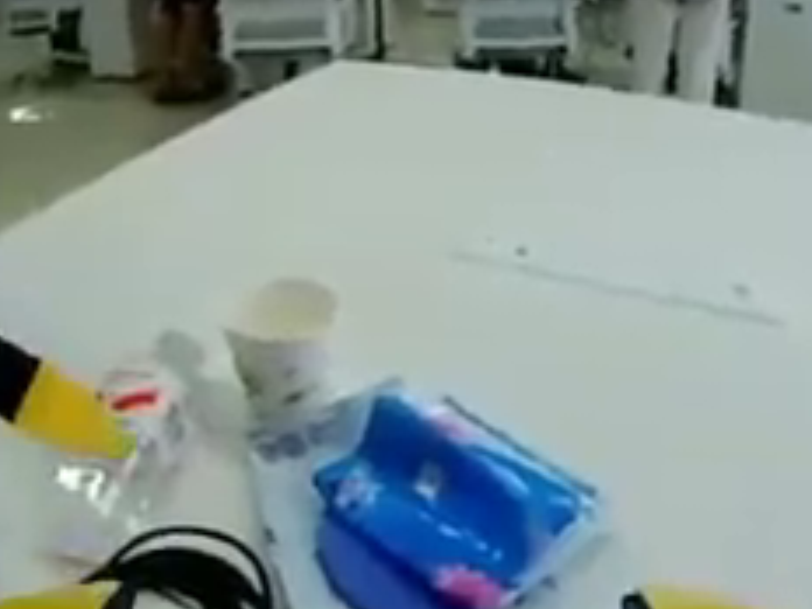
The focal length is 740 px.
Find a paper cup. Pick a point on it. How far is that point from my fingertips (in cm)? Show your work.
Where the fingertips would meet: at (428, 577), depth ≈ 12.8 cm
Paper cup: at (281, 330), depth ≈ 44.3 cm
Ahead = object depth - fingertip depth = 44.3 - 12.8 = 31.5 cm
Right of the fingertips ≈ -6.3 cm
Down from the fingertips ≈ -2.3 cm
Straight-line distance = √(ahead² + right² + down²) = √(31.5² + (-6.3)² + (-2.3)²) = 32.2 cm
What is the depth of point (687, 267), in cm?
61.6
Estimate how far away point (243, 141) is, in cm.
93.8
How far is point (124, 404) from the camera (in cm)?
39.6
